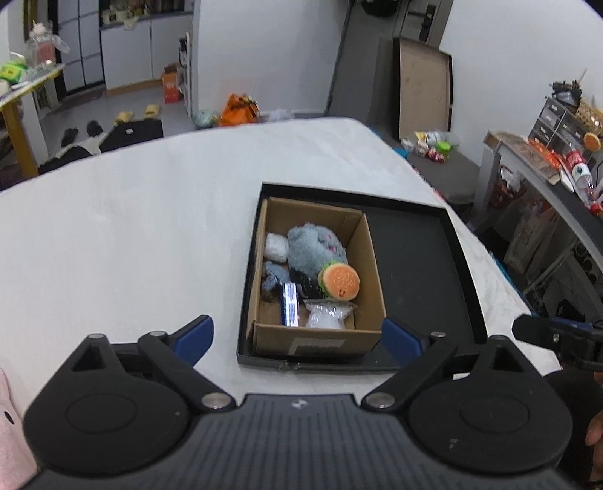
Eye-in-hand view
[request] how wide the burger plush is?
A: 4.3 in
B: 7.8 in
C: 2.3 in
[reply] C
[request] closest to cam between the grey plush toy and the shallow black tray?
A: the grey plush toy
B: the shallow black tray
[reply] A
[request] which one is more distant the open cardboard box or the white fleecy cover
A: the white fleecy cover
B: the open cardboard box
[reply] A
